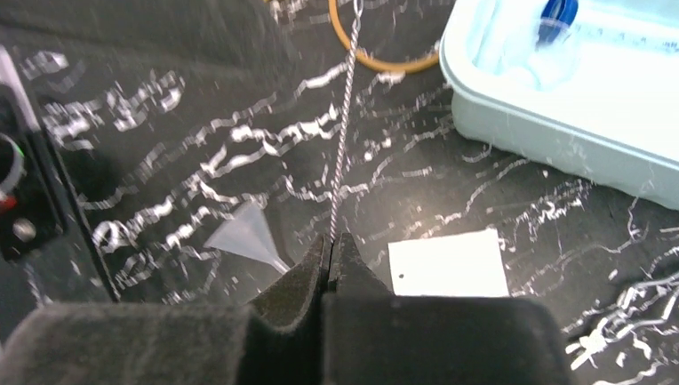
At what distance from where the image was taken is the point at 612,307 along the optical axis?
1.035ft

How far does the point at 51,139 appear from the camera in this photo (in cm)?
42.6

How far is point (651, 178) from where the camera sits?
25.7cm

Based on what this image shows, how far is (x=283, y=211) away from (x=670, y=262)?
344 millimetres

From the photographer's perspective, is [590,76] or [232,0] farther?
[590,76]

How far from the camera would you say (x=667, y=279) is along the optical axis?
307 mm

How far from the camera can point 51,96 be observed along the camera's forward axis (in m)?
0.435

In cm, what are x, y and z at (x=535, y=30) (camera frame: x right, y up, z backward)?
(18.7, 15.5, -35.9)

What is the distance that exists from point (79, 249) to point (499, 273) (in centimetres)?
41.2

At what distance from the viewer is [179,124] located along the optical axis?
0.405 meters

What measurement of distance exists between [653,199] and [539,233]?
3.70 inches

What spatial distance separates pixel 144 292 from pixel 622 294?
0.437 metres

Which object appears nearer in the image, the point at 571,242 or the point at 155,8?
the point at 155,8

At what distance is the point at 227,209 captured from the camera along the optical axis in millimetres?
382

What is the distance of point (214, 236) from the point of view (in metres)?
0.379

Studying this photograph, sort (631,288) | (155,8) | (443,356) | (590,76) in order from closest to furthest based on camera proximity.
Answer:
(443,356), (155,8), (631,288), (590,76)

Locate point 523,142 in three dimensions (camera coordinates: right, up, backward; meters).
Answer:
(0.150, 0.041, -0.308)
